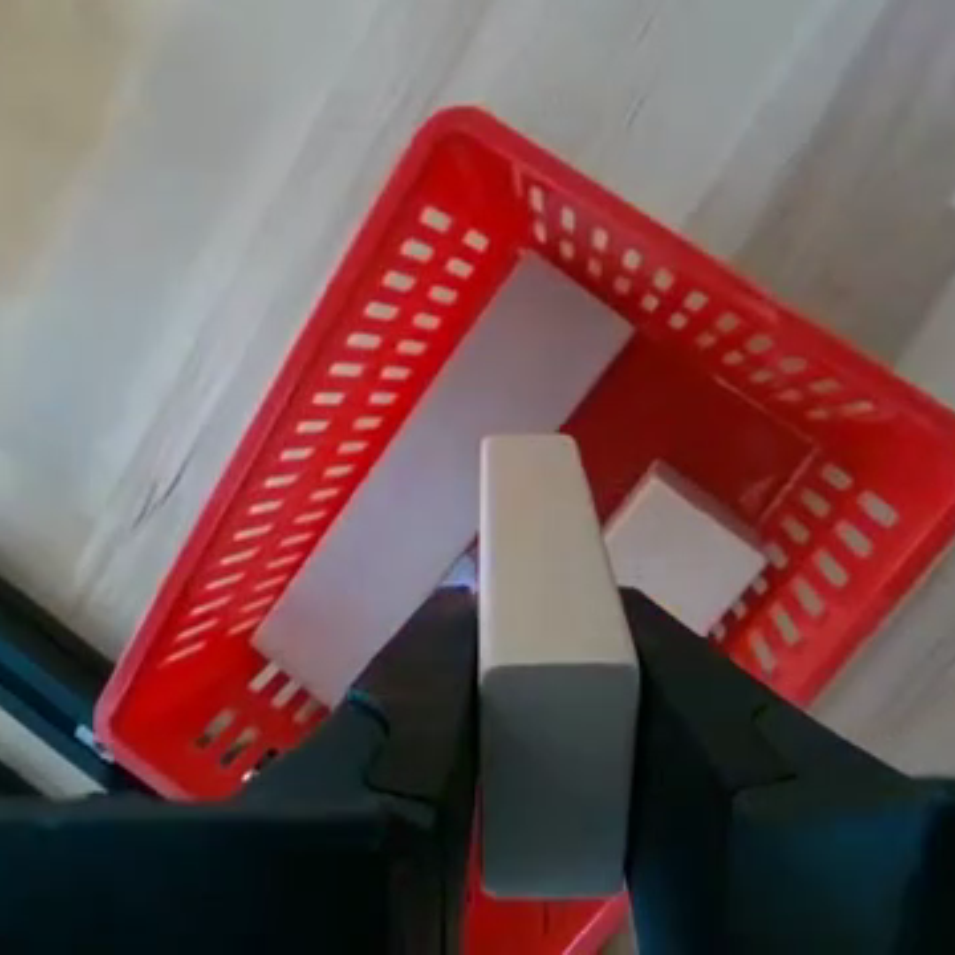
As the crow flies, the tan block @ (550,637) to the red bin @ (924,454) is 103 millimeters.
